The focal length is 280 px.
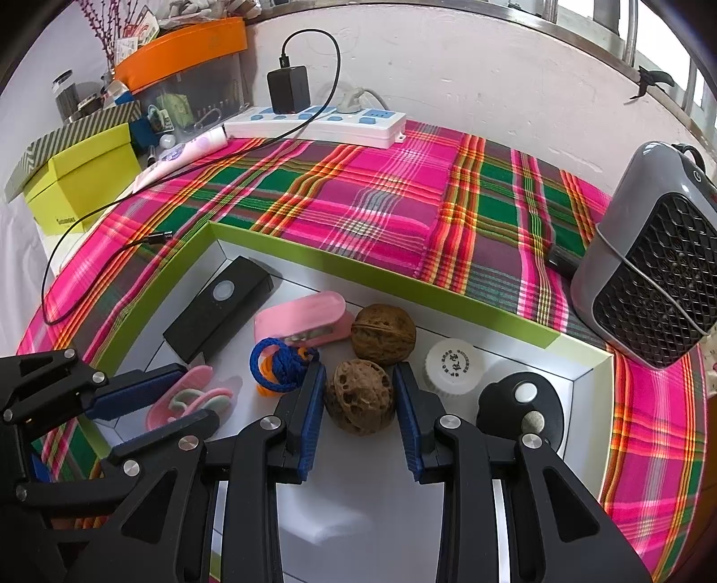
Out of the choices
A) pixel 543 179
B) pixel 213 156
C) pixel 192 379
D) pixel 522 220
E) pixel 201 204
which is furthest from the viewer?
pixel 213 156

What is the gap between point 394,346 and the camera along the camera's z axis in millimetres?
116

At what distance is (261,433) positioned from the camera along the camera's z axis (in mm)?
71

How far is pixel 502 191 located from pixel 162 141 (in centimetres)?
52.7

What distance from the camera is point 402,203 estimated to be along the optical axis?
20.5cm

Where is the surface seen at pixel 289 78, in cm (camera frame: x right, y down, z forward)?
(-8.1, -26.8, 24.6)

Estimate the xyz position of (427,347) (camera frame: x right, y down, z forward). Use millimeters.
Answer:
(35, 23, 132)

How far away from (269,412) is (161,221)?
0.218 metres

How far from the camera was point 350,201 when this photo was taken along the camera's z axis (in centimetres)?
20.7

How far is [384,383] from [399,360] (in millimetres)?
17

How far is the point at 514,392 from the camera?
10.0 cm

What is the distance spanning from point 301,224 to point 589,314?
20.3 centimetres

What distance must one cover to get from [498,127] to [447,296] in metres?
0.375

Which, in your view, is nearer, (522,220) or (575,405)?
(575,405)

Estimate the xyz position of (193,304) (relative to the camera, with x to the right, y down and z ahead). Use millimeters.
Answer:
(-85, 2, 126)

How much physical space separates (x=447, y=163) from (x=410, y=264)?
156mm

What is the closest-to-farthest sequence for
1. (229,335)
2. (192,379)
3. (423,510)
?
(423,510), (192,379), (229,335)

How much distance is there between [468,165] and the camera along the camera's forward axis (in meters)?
0.250

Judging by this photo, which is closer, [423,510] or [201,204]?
[423,510]

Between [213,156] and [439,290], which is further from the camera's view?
[213,156]

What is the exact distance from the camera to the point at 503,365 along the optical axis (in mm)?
125

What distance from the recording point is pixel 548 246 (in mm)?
182

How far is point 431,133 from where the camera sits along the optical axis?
298mm
